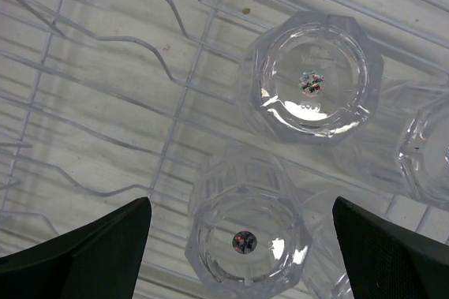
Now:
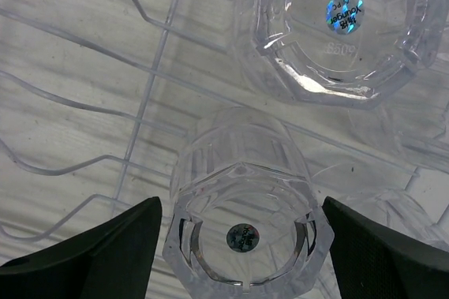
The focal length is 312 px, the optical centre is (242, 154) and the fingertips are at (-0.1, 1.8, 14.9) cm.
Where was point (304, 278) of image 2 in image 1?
[291, 274]
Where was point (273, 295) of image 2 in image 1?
[268, 288]
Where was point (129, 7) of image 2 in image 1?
[158, 69]
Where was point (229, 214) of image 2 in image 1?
[234, 224]
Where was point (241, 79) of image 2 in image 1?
[245, 124]
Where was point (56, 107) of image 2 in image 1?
[95, 146]
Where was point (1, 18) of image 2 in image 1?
[60, 79]
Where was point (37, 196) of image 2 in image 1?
[74, 220]
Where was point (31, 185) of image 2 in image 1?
[70, 212]
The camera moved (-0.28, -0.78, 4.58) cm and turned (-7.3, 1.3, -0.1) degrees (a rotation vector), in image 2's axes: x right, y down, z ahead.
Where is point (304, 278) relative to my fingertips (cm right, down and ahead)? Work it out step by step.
Same point in image 1: (291, 274)
Lens distortion: small
With the camera's turn undone = (291, 274) rotated by (7.3, -1.3, 0.1) degrees = (282, 230)
Disparity in y = 230 − 278 = -48 px
Pixels from centre = 230 − 154 = 76 px
Depth = (focal length × move down − pixels from centre × move ahead) / disparity = (312 × (-0.78) − 76 × 4.58) / (-48) = (-243.36 − 348.08) / (-48) = -591.44 / (-48) = 12.3 cm
Right of the camera = (x − centre x) × depth / focal length = (304 − 242) × 12.3 / 312 = 2.4 cm
Down from the camera = (y − centre y) × depth / focal length = (278 − 154) × 12.3 / 312 = 4.9 cm
From the fingertips = (right, down, depth) − fingertips = (2.4, 4.9, 12.3) − (-0.1, 1.8, 14.9) = (2.5, 3.1, -2.6) cm
If I closed now, would that point be between the fingertips? maybe
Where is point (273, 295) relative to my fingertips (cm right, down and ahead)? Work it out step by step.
Same point in image 1: (268, 288)
Lens distortion: small
With the camera's turn undone = (268, 288) rotated by (7.3, -1.3, 0.1) degrees = (260, 243)
Disparity in y = 243 − 295 = -52 px
Pixels from centre = 243 − 154 = 89 px
Depth = (focal length × move down − pixels from centre × move ahead) / disparity = (312 × (-0.78) − 89 × 4.58) / (-52) = (-243.36 − 407.62) / (-52) = -650.98 / (-52) = 12.5 cm
Right of the camera = (x − centre x) × depth / focal length = (273 − 242) × 12.5 / 312 = 1.2 cm
Down from the camera = (y − centre y) × depth / focal length = (295 − 154) × 12.5 / 312 = 5.6 cm
From the fingertips = (right, down, depth) − fingertips = (1.2, 5.6, 12.5) − (-0.1, 1.8, 14.9) = (1.3, 3.8, -2.4) cm
If I closed now, would that point be between the fingertips? maybe
